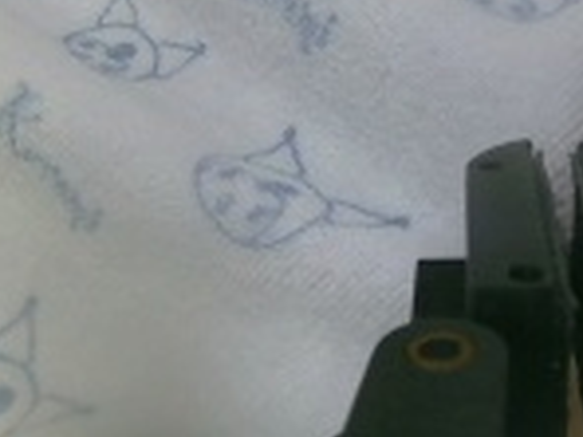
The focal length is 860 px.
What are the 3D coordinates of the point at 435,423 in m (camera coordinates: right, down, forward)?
(0.011, 0.015, 0.062)

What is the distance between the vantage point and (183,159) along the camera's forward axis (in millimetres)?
161

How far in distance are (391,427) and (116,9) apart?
0.14m

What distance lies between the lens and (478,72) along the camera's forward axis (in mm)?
140

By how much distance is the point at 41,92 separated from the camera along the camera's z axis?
175 millimetres

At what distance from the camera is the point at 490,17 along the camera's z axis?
0.15 m

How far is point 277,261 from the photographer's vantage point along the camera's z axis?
14.6 cm

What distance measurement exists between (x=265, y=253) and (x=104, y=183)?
3.4 centimetres

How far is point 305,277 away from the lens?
0.465 feet

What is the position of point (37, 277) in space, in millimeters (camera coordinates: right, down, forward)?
(-42, 10, 159)

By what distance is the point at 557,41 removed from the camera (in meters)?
0.14

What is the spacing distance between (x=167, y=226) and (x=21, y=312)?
0.089 feet

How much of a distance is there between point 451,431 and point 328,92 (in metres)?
0.10

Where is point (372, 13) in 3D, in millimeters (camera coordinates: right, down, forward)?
(15, -38, 157)

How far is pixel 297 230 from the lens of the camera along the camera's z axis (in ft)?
0.48

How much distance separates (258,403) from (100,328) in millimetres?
32

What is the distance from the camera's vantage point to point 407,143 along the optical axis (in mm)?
144

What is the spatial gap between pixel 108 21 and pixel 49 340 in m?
0.07
